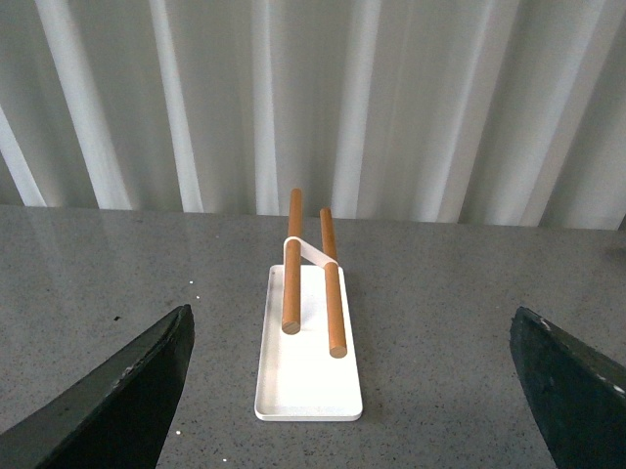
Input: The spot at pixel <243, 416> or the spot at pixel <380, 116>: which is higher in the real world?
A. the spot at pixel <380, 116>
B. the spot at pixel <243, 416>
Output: A. the spot at pixel <380, 116>
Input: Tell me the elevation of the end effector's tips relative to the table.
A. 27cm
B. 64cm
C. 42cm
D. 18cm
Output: A. 27cm
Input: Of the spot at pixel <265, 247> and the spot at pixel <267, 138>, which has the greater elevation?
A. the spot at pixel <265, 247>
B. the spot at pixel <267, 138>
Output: B. the spot at pixel <267, 138>
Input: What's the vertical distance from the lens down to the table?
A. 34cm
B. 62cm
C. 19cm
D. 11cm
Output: A. 34cm
